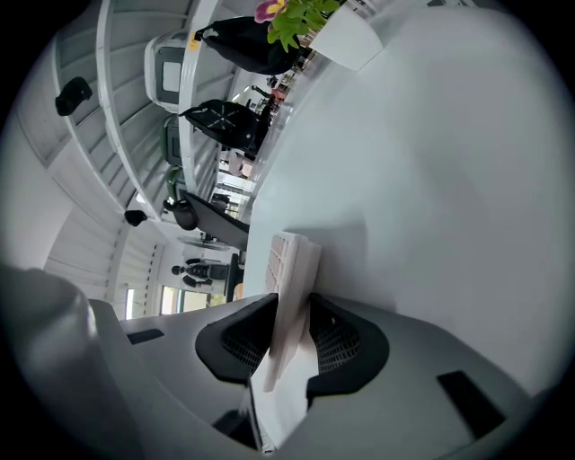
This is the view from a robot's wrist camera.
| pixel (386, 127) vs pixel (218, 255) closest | pixel (386, 127) |
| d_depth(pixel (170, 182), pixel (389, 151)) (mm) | 634 |
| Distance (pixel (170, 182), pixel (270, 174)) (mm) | 848 |
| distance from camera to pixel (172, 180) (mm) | 701 |
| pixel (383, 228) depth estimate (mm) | 73 |
